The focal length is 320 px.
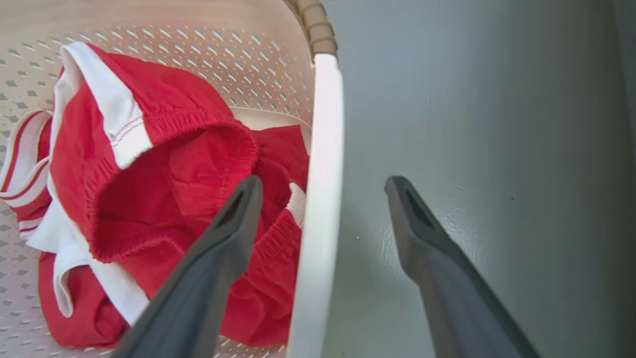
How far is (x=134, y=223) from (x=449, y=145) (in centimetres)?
19.5

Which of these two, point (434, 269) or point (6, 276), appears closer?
point (434, 269)

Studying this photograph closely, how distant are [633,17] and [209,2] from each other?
227 millimetres

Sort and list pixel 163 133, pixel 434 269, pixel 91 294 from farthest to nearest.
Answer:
pixel 91 294 > pixel 163 133 > pixel 434 269

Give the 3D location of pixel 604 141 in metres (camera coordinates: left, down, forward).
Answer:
(-0.176, -0.023, 0.189)

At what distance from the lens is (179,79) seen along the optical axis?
0.159 meters

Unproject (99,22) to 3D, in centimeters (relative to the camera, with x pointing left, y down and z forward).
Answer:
(12.6, -9.0, 16.9)

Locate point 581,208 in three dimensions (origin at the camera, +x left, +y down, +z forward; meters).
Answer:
(-0.163, 0.019, 0.194)

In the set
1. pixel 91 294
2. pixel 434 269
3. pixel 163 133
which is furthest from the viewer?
pixel 91 294

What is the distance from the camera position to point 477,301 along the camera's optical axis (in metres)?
0.066

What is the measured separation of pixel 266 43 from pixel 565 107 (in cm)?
19.4

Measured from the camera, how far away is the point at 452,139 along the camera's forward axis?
20.8 cm

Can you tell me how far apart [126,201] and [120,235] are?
1.8cm

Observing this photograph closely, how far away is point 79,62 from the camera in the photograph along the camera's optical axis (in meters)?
0.135

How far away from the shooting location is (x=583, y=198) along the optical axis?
194 mm

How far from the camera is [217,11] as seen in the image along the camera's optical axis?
154mm

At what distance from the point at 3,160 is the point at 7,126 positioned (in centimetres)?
2.4

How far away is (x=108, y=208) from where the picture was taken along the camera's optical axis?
155mm

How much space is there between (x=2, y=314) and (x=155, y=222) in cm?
13.6

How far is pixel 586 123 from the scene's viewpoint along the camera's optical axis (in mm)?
194

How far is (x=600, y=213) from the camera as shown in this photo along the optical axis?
19.0 cm

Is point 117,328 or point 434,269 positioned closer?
point 434,269
